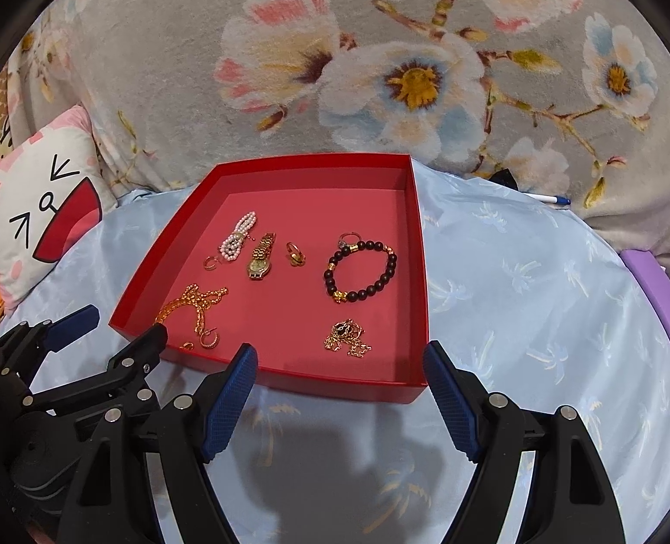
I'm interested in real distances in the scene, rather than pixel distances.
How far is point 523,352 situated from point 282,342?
0.199 metres

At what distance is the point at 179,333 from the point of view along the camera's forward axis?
208 millimetres

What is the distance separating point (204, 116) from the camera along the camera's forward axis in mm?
326

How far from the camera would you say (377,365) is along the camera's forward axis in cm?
18.0

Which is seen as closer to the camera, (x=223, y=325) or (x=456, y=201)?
(x=223, y=325)

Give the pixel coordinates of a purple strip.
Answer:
[655, 291]

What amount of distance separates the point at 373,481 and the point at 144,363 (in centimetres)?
14.6

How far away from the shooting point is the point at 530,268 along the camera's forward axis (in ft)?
0.716

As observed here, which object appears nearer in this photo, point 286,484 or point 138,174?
point 286,484

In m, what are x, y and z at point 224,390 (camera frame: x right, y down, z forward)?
(-0.038, 0.040, 0.079)

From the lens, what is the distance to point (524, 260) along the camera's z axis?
8.85 inches

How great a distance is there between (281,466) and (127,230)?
1.310 ft

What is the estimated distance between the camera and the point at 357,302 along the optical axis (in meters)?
0.214

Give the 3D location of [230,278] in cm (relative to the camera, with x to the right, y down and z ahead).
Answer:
(-10.1, 0.6, 24.4)

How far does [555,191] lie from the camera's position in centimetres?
30.5

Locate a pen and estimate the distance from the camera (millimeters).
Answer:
[551,199], 310 millimeters

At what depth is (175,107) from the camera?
12.10 inches

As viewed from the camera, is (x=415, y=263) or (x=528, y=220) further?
(x=528, y=220)

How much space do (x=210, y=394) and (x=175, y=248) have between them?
22.5 cm
